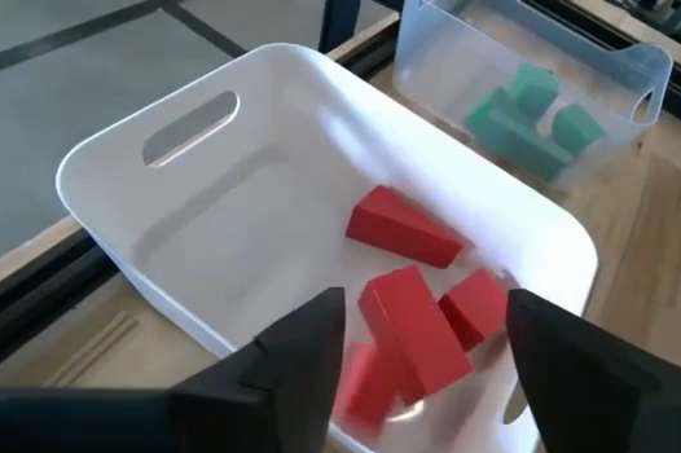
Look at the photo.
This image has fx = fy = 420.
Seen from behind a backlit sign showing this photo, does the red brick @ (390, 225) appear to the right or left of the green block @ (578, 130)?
right
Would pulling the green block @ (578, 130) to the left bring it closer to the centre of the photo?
yes
